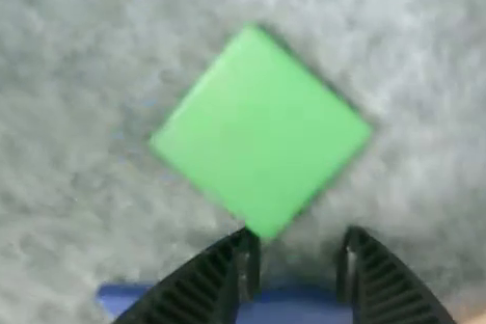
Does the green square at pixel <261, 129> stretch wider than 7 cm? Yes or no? No.
